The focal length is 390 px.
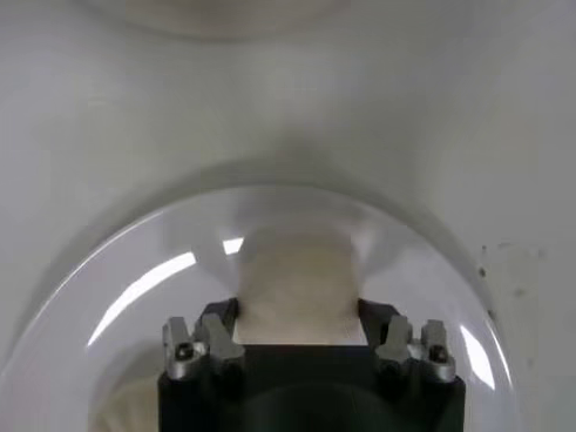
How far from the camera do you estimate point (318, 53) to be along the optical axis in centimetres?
26.6

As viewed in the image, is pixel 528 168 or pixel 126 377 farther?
pixel 528 168

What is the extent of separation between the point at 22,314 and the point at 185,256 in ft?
0.351

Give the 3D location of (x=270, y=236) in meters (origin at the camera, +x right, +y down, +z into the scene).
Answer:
(-0.011, 0.013, 0.245)

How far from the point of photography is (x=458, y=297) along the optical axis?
26.2 centimetres

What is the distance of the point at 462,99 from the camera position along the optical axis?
280 millimetres

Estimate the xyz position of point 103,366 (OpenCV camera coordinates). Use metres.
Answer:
(-0.112, 0.092, 0.230)

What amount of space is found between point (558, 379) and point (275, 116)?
27.3 cm

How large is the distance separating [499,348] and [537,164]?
5.32 inches

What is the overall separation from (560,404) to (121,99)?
0.368 meters

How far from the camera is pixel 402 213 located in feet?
0.881

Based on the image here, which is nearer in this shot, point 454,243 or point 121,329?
point 121,329

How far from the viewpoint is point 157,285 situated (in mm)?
236

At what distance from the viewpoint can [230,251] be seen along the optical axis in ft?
0.797

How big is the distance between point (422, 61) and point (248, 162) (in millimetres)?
146

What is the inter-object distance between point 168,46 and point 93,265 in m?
0.149

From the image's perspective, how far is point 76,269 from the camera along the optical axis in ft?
0.734

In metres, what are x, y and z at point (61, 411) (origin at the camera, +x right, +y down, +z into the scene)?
(-0.134, 0.116, 0.222)

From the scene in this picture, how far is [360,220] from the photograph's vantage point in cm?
25.3

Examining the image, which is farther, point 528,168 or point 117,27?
point 528,168

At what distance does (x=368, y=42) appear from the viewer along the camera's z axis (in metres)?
0.272
